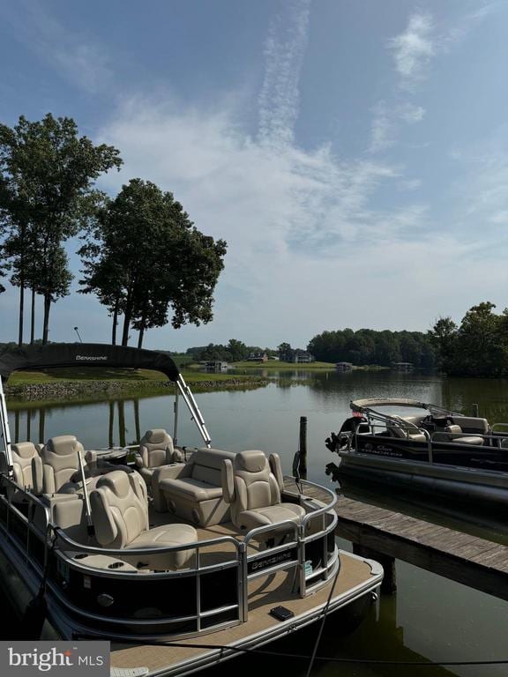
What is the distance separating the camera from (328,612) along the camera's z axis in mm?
5258

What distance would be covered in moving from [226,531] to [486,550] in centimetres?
352

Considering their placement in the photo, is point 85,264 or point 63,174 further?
point 85,264

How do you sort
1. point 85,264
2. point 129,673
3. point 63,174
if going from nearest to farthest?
point 129,673, point 63,174, point 85,264

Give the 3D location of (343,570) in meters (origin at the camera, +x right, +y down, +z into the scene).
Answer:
(1.11, 2.89, 6.11)

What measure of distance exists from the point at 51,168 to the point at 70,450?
116ft

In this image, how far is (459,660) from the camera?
5.74m

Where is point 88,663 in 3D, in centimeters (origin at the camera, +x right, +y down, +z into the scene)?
(-149, 294, 444)

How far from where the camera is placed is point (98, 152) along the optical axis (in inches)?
1550

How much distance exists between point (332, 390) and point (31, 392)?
2967 cm

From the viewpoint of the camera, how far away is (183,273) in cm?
4394

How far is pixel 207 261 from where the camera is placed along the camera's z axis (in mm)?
44312

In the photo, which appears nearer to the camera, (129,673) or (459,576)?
(129,673)

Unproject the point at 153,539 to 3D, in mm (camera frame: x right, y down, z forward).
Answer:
(-1152, 2289, 5609)

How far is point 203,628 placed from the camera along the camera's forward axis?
15.7 ft

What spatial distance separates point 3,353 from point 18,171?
3464cm

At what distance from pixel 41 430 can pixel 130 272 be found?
25.4 m

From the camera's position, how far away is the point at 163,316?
47.2m

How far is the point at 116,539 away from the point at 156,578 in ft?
2.93

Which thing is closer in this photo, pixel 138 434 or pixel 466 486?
pixel 466 486

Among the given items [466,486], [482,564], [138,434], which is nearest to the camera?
[482,564]

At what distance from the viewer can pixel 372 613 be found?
6.86 meters

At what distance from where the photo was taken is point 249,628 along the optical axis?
4.84 m
